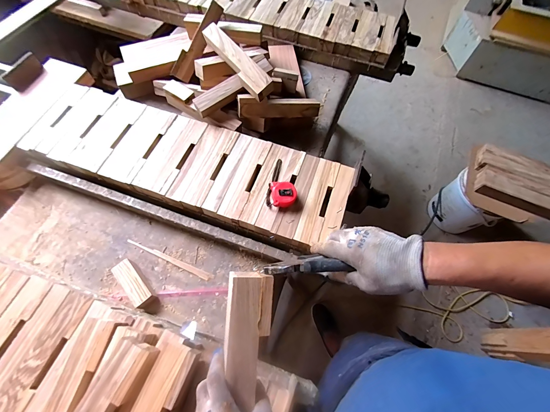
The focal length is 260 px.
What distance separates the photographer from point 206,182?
2.191 feet

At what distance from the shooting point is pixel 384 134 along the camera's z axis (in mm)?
1762

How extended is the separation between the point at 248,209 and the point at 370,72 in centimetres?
74.3

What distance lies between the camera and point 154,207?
68.3 centimetres

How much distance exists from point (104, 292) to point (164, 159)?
0.37 metres

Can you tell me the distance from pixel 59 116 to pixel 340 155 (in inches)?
61.50

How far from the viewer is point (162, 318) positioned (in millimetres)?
596

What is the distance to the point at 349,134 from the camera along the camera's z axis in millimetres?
1807

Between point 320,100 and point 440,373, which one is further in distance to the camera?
point 320,100

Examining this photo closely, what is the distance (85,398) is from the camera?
407 millimetres

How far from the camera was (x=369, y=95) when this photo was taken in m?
1.85

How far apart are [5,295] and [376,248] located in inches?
29.18

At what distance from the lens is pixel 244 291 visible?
354mm

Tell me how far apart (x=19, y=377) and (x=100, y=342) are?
0.18m

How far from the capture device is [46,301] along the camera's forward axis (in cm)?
53.9

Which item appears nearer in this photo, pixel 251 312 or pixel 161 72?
pixel 251 312

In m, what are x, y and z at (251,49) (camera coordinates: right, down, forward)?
(-0.076, -0.510, 0.842)

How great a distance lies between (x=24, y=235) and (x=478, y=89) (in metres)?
2.71

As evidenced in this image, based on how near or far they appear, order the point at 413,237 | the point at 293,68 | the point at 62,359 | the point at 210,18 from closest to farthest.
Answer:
the point at 413,237
the point at 62,359
the point at 210,18
the point at 293,68

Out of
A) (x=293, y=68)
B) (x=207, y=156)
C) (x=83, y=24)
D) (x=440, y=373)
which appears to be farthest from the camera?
(x=83, y=24)

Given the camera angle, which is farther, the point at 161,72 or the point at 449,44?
the point at 449,44

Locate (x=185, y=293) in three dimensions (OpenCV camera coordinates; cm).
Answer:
(-22.3, 22.0, 64.3)

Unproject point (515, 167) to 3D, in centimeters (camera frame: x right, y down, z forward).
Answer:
(72.1, -11.5, 77.3)
